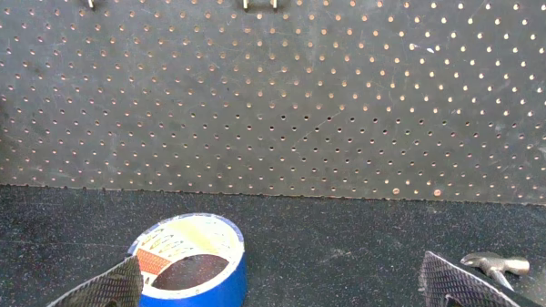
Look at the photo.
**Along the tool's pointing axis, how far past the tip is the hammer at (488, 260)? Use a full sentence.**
The axial distance from the jaws to the hammer at (488, 260) is 13.7 cm.

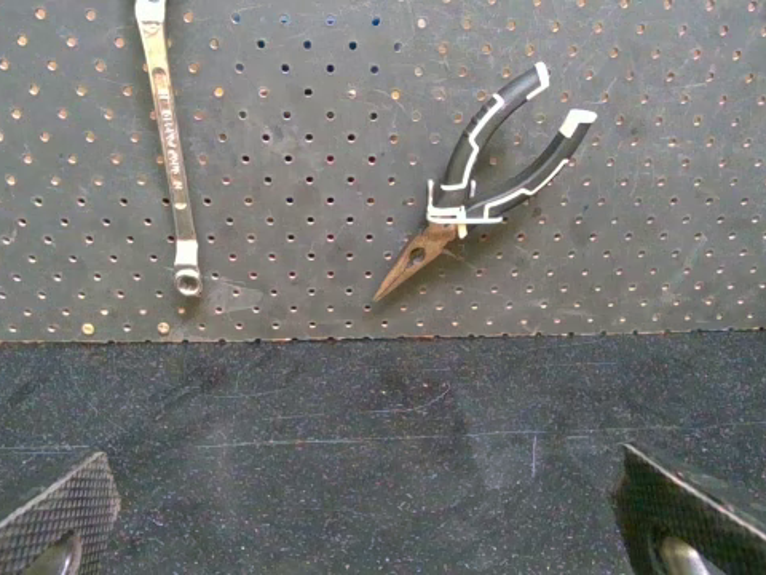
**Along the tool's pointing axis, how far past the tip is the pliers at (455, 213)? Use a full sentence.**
The axial distance from the jaws to the pliers at (455, 213) is 22.7 cm.

